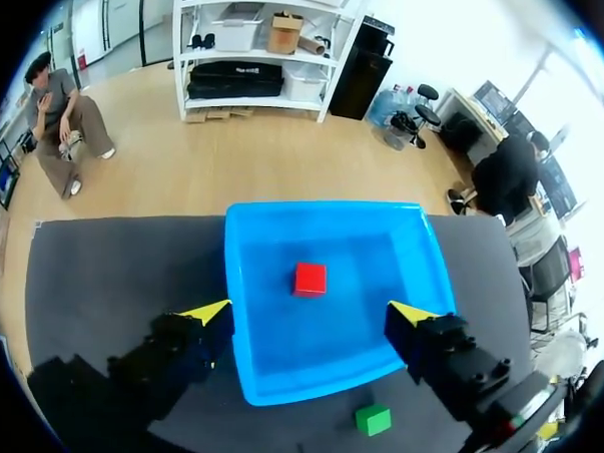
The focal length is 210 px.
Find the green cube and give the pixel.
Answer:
(373, 419)

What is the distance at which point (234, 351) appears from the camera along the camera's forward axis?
0.414 feet

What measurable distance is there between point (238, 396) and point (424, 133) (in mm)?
2738

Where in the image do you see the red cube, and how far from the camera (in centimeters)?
(309,278), 20.3 centimeters

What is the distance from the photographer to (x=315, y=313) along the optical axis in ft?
0.712

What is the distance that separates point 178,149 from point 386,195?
4.771 feet

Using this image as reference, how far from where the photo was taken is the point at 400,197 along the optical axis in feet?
4.592

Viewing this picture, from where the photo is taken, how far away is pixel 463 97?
1.454 metres

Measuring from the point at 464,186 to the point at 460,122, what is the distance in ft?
2.556

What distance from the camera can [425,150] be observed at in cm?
184.0

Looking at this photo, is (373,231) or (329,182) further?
(329,182)

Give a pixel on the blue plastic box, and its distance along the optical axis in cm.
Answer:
(320, 211), 20.0 cm

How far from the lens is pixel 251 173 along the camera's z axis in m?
1.203

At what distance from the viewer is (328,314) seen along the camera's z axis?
0.220 meters

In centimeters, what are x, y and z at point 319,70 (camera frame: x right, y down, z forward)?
(12.3, -123.1, 133.2)

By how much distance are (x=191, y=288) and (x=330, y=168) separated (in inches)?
50.14

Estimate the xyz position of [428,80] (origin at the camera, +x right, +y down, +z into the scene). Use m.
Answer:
(1.257, -1.481, 1.461)

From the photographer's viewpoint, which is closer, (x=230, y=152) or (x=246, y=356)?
(x=246, y=356)

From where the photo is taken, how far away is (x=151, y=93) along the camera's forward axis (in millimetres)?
1394

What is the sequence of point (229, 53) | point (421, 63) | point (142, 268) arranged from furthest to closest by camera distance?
1. point (421, 63)
2. point (229, 53)
3. point (142, 268)
